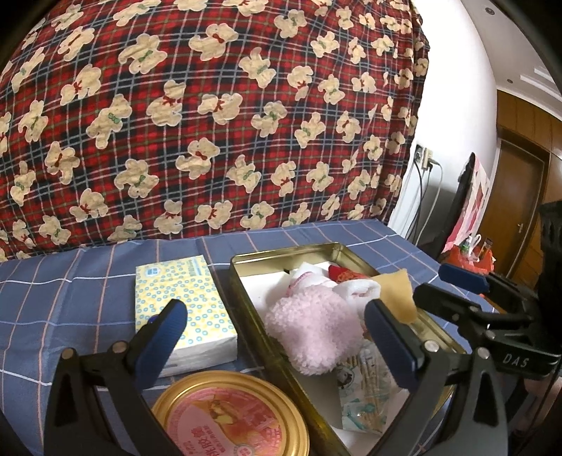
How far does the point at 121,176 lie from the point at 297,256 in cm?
31.5

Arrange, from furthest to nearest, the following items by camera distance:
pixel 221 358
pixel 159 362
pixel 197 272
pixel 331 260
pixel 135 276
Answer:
pixel 331 260
pixel 135 276
pixel 197 272
pixel 221 358
pixel 159 362

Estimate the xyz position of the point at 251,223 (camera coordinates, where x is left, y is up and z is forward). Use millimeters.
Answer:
(51, 36, 465)

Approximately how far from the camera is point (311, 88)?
0.352 metres

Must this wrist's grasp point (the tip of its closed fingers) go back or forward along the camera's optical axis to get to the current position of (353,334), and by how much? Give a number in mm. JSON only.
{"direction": "forward", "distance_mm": 22}

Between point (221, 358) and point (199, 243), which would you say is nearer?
point (221, 358)

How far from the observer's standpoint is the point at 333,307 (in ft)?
0.550

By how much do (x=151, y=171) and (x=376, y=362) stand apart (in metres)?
0.394

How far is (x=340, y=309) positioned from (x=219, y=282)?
190 mm

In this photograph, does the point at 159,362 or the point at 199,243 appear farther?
the point at 199,243

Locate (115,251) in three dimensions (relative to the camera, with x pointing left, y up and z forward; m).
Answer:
(0.281, -0.021, 0.304)

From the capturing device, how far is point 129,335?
18.9 cm

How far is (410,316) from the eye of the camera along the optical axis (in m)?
0.199

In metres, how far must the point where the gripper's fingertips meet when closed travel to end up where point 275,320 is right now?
0.040

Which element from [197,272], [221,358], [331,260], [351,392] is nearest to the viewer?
[351,392]

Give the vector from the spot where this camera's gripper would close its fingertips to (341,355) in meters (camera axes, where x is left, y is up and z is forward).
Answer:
(-0.051, -0.053, 0.011)

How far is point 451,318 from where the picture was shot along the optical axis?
0.312 ft

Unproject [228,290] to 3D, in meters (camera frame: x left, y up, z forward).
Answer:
(0.064, -0.071, 0.289)

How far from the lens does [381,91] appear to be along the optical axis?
419 millimetres

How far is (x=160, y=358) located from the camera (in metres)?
0.073

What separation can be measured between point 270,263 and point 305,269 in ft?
0.172

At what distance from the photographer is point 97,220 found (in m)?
0.279

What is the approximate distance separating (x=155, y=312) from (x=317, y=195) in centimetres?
43.3

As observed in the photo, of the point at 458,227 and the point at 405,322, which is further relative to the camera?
the point at 458,227

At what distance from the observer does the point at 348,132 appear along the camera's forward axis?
1.450ft

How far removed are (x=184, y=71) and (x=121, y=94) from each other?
101 millimetres

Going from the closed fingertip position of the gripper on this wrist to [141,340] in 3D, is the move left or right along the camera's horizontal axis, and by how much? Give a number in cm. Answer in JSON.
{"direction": "left", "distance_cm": 5.5}
